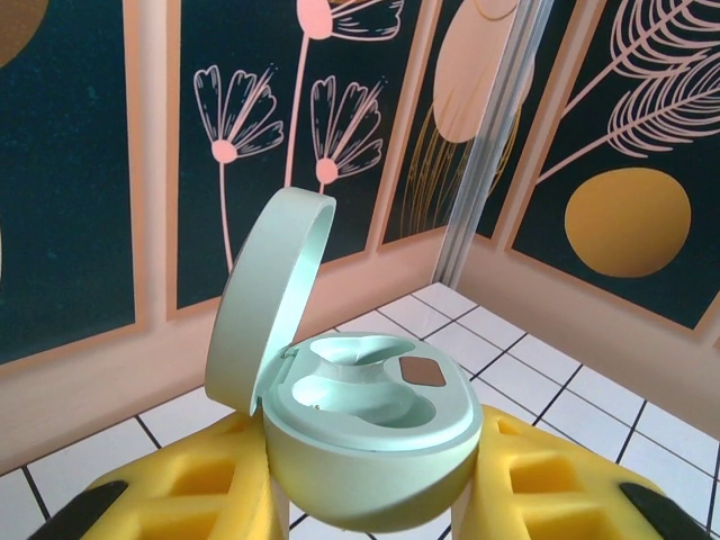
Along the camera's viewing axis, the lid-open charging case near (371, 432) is 0.069 metres out.
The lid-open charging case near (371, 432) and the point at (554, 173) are 0.786 metres apart.
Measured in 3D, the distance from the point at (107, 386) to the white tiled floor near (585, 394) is 0.634 metres.
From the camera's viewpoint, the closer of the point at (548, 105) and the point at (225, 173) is the point at (225, 173).
